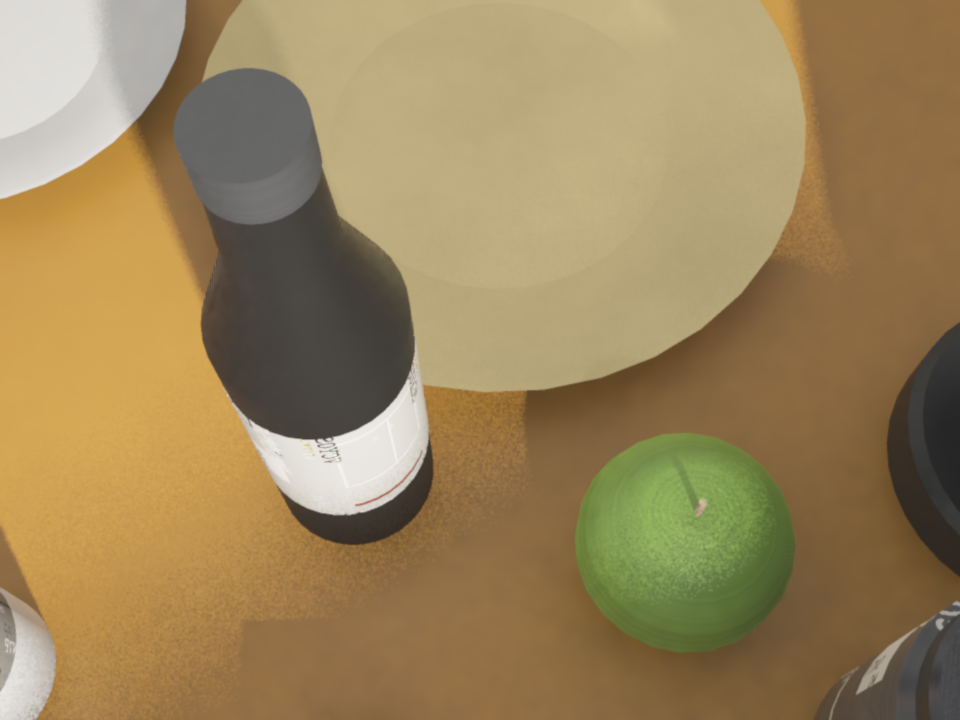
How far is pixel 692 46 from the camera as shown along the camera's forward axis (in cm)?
54.1

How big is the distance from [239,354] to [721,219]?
0.246 m

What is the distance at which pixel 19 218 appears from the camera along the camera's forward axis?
1.719ft

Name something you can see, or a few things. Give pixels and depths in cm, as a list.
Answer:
- plate (546,165): 52.6 cm

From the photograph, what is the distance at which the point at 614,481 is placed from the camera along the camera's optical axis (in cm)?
41.1

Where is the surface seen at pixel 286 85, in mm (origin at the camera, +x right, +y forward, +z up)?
(-43, 268, 60)

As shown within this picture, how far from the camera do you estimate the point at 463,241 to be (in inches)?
20.13

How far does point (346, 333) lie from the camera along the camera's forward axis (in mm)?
323

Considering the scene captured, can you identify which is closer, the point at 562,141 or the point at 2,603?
the point at 2,603

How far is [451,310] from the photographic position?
49.3 cm

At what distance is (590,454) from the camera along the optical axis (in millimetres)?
476

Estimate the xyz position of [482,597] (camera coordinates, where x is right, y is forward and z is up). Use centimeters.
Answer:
(0.1, 45.4, -8.8)

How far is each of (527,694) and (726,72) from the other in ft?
0.911

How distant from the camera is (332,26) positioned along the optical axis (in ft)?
1.805

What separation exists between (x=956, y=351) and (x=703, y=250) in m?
0.105

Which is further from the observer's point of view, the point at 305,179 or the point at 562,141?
the point at 562,141

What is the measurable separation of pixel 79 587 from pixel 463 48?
28.4 cm
